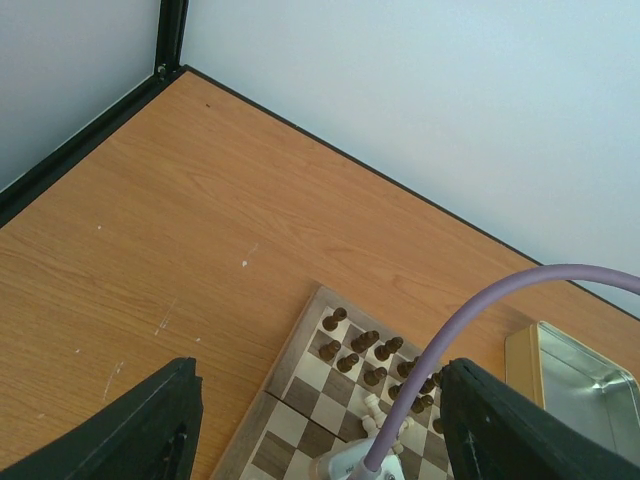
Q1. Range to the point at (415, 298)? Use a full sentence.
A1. The point at (415, 298) appears at a camera distance of 54.3 cm.

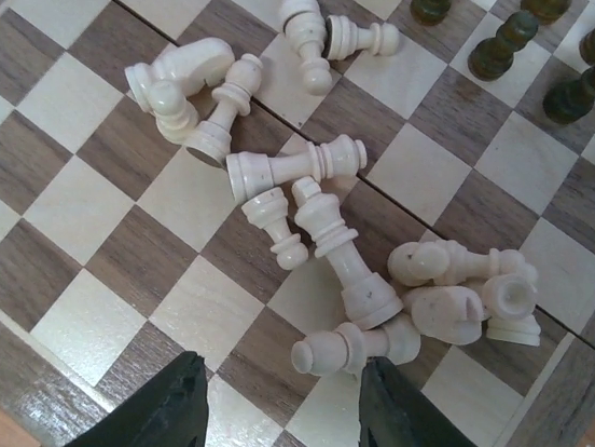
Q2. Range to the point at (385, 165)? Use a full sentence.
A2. The point at (385, 165) appears at a camera distance of 16.0 cm.

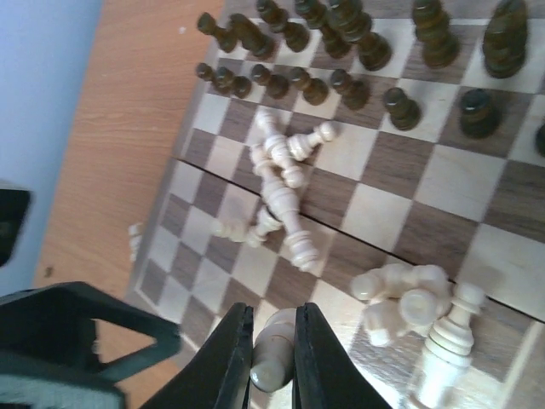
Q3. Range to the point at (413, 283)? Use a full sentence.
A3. The point at (413, 283) appears at a camera distance of 14.1 cm.

